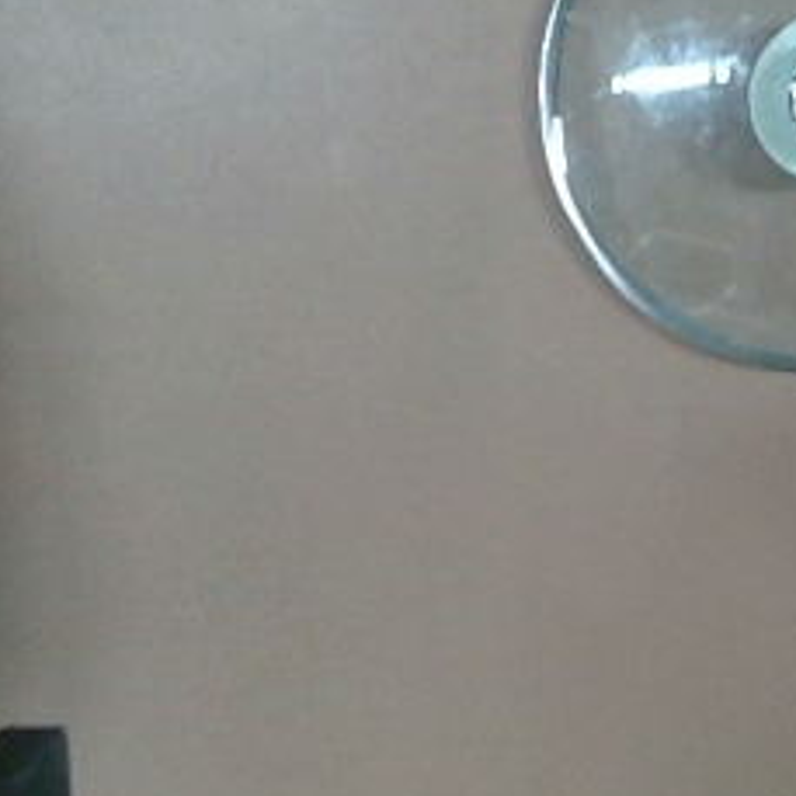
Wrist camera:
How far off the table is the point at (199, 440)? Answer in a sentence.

Its height is 0 mm.

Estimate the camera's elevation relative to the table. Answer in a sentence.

The camera is at 589 mm.

